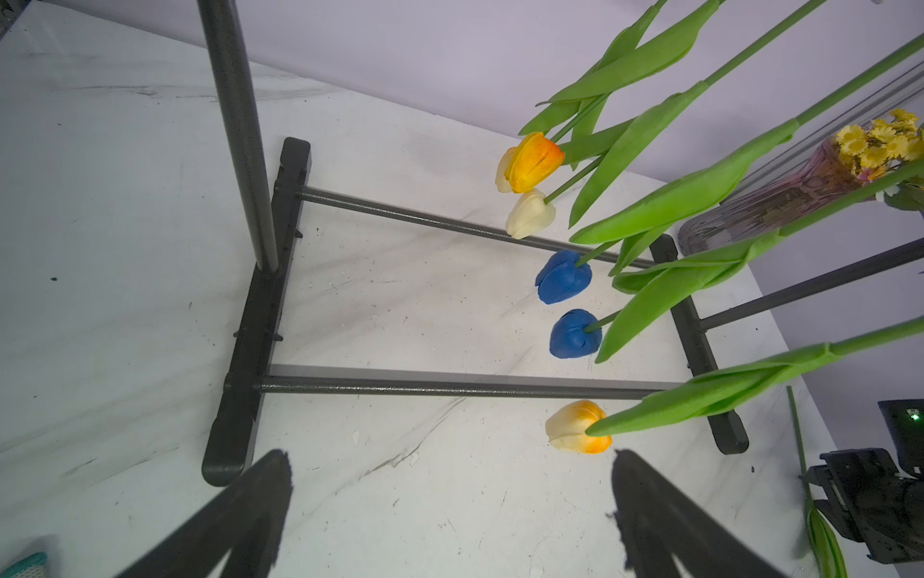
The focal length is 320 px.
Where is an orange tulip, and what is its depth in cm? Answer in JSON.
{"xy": [531, 161], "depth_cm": 24.0}
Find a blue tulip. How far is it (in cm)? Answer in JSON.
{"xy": [569, 344], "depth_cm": 25.1}
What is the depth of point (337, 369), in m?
0.30
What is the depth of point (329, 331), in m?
0.31
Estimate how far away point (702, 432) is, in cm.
43.4
